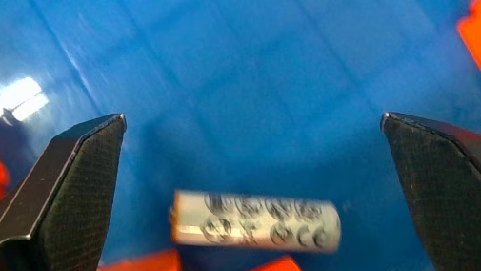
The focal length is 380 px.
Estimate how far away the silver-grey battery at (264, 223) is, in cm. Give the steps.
Real span ≈ 4.9 cm
Opposite edges: (172, 217), (340, 228)
Apparent span = sqrt((340 - 172)^2 + (228 - 217)^2) = 168 px
Distance from the camera = focal length * real span / apparent span = 380 * 4.9 / 168 = 11.1 cm
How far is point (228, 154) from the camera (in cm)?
12.5
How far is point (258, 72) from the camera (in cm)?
13.3
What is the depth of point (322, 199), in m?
0.123
